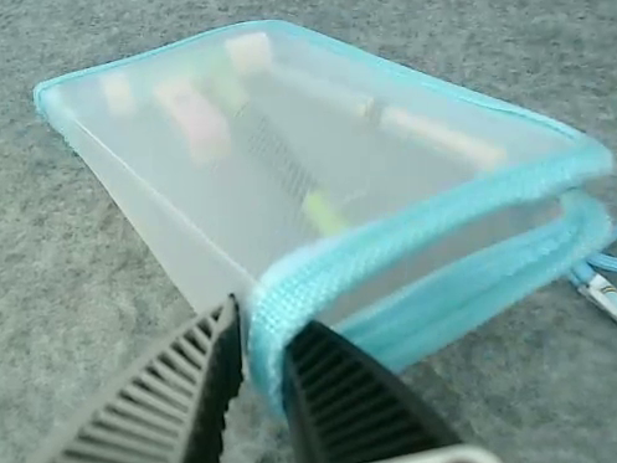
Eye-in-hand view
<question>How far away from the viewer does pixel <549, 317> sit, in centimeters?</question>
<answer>20.7 cm.</answer>
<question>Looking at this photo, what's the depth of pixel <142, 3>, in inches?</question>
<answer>13.5 in.</answer>
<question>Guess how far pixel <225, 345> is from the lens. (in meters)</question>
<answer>0.111 m.</answer>
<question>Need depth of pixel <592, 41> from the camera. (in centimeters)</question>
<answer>30.2 cm.</answer>
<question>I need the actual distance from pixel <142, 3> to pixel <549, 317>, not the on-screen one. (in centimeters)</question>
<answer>29.1 cm.</answer>
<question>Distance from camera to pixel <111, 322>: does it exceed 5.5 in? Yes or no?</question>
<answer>Yes.</answer>
